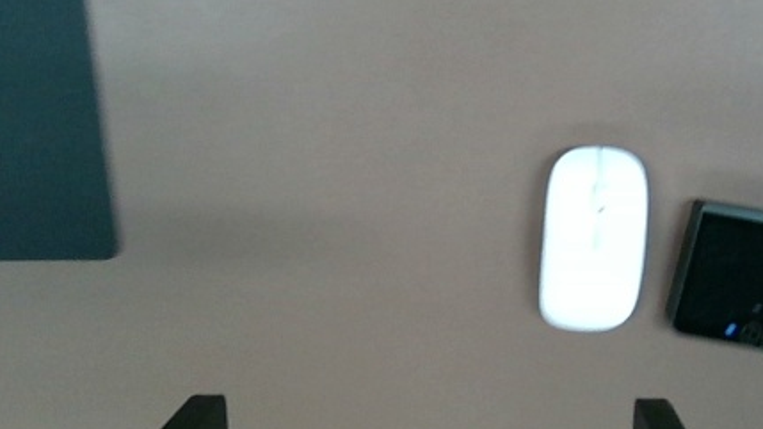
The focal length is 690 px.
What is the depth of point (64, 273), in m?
0.440
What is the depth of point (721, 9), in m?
0.393
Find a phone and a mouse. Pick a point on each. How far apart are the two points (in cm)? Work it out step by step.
Phone: at (744, 273), depth ≈ 40.8 cm
Mouse: at (591, 235), depth ≈ 39.6 cm
Gap in the image plane ≈ 9.6 cm
Depth gap = 40.8 − 39.6 = 1.2 cm
Straight-line distance = √(gap in the image plane² + depth gap²) = √(9.6² + 1.2²) = 9.7 cm
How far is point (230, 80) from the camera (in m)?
0.412
